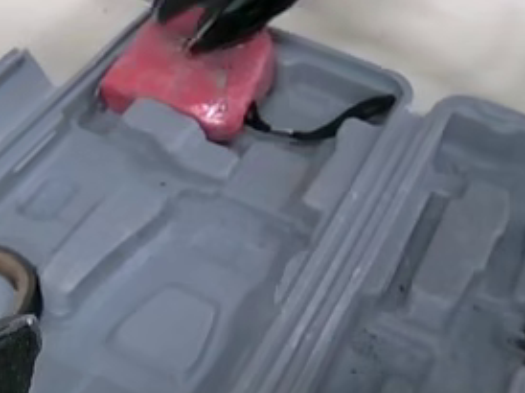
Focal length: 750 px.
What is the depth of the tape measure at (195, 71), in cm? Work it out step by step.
Actual size ≈ 6.0 cm
Opposite edges: (126, 51), (267, 93)
Size in the image = √((267 - 126)² + (93 - 51)²) = 147 px
Distance from the camera = focal length · actual size / size in the image = 750 · 6.0 / 147 = 30.6 cm
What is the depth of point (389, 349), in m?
0.230
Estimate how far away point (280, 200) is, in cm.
27.0
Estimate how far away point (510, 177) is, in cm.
28.3
